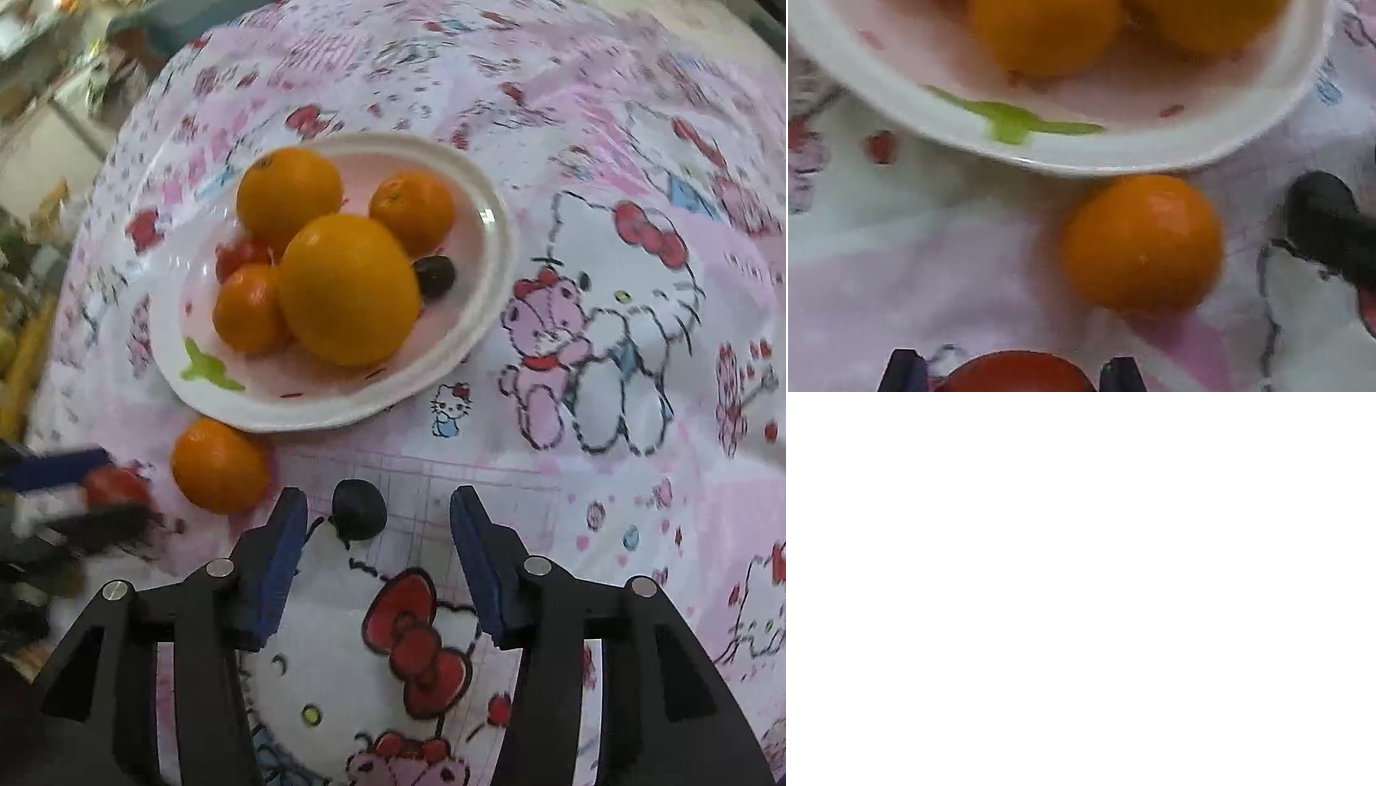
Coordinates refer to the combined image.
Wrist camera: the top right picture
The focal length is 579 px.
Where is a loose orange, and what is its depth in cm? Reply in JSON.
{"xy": [1141, 242], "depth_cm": 13.7}
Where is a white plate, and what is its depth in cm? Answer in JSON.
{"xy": [1243, 131], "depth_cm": 15.4}
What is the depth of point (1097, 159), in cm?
14.6
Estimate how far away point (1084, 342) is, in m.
0.160
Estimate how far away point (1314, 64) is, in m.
0.163
